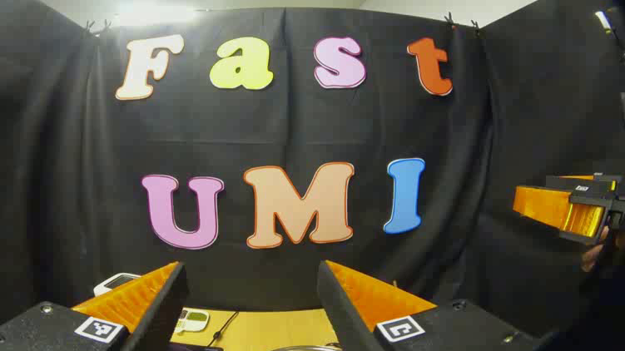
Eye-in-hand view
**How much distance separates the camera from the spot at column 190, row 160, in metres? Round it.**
about 0.77 metres

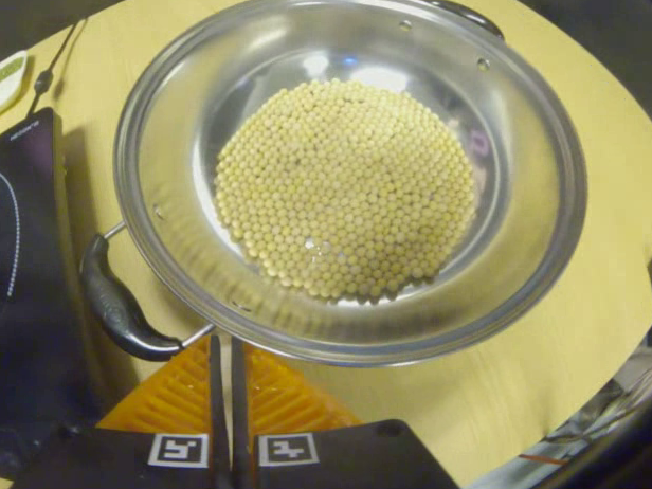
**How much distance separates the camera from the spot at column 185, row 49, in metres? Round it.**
about 0.18 metres

